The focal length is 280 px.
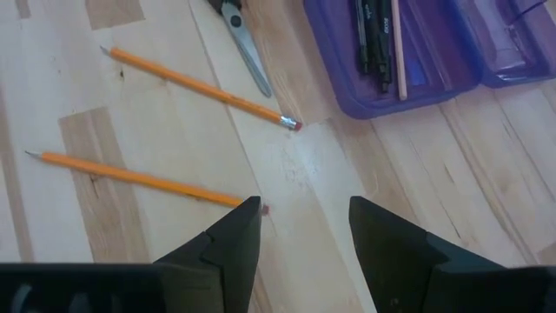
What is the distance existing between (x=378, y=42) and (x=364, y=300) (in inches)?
9.41

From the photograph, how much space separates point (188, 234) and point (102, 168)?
8.5 centimetres

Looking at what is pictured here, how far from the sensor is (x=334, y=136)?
0.849 ft

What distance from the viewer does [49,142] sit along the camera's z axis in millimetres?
221

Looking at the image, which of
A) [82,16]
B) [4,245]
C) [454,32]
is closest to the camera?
[4,245]

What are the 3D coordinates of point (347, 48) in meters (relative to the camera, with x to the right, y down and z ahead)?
(0.069, -0.111, 0.283)

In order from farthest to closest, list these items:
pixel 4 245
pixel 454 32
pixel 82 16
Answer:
pixel 454 32 > pixel 82 16 > pixel 4 245

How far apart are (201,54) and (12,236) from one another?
203mm

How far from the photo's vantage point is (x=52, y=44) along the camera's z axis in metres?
0.241

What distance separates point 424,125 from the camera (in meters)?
0.276

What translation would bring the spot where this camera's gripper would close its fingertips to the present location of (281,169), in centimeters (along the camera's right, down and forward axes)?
(-0.9, -0.9, 13.4)

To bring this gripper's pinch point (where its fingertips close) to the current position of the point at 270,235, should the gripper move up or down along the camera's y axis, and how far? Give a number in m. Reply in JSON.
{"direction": "down", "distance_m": 0.043}

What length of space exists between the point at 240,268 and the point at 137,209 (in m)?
0.177

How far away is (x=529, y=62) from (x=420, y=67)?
14.2cm

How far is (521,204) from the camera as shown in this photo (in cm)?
27.0

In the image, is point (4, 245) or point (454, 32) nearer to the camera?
point (4, 245)

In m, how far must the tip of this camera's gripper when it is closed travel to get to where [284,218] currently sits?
0.128

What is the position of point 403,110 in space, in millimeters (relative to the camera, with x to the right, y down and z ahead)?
(124, -47, 278)

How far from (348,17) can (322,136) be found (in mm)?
136

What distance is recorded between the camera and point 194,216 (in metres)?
0.223

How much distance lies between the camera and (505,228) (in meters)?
0.261

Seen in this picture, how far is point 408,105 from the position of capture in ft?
0.833

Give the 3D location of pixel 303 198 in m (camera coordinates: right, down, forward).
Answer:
(0.021, 0.034, 0.240)

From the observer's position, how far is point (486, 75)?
26.4 cm

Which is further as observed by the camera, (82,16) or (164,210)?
(82,16)

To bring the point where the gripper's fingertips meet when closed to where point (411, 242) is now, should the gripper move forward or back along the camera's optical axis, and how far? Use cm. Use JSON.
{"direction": "back", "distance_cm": 4.1}
